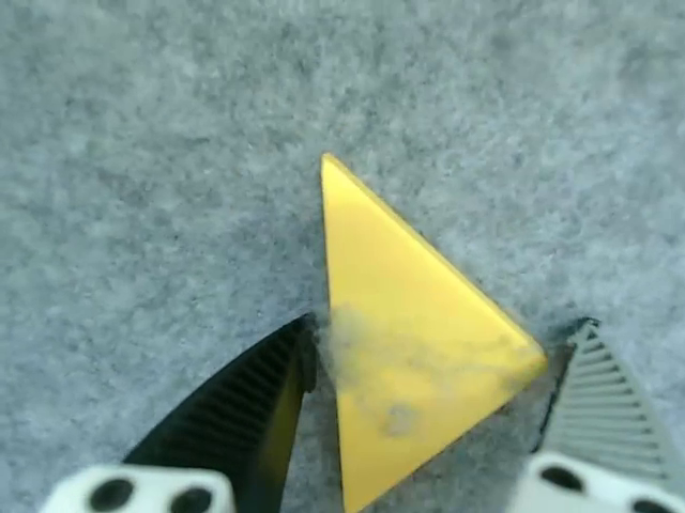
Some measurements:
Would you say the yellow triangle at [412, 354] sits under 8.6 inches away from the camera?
Yes.

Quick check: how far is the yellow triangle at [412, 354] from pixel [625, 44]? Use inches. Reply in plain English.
From the yellow triangle at [412, 354] to pixel [625, 44] it is 2.8 inches.

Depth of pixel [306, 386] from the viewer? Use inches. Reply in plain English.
From the viewpoint of this photo, pixel [306, 386] is 4.4 inches away.

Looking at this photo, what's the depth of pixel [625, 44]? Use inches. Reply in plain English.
From where the picture was taken, pixel [625, 44] is about 3.4 inches away.

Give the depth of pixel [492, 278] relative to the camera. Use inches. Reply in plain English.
By my estimate, pixel [492, 278] is 4.0 inches from the camera.

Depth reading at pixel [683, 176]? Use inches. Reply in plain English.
Seen from the camera, pixel [683, 176] lies at a depth of 3.7 inches.

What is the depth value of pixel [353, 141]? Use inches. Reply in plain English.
In camera coordinates, pixel [353, 141] has a depth of 3.6 inches.

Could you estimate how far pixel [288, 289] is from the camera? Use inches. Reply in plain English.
Looking through the camera, pixel [288, 289] is about 4.1 inches away.

